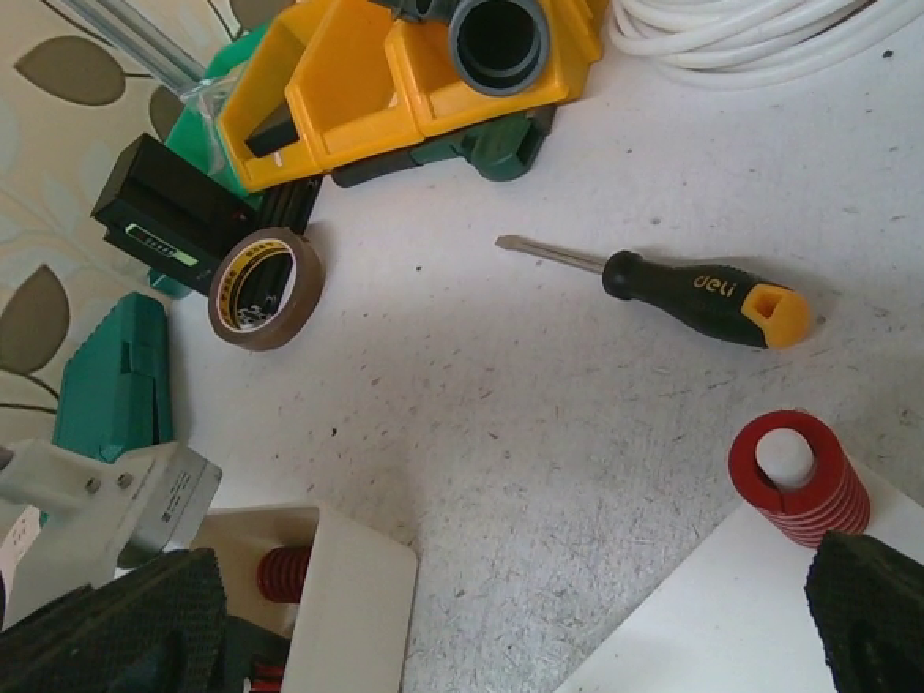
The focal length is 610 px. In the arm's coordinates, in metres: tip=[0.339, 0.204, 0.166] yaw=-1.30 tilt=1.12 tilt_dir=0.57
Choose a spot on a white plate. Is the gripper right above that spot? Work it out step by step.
White plate: pixel (710, 648)
Spot straight below the gripper: (757, 669)
Error right in the picture: about -0.015 m
Error up in the picture: about 0.007 m
Picture right, in the arm's axes = (cos(yaw), sin(yaw)) = (cos(-1.30), sin(-1.30)) = (0.267, -0.964)
Picture up, in the arm's axes = (-sin(yaw), cos(yaw)) = (0.964, 0.267)
Move = error right * picture right + error up * picture up = -0.015 * (0.267, -0.964) + 0.007 * (0.964, 0.267) = (0.003, 0.016) m
New position = tip + move = (0.339, 0.204) + (0.003, 0.016) = (0.342, 0.220) m
Distance to move = sqrt(0.003^2 + 0.016^2) = 0.016 m
Lined up (within 0.02 m)? 0.016 < 0.02, so yes
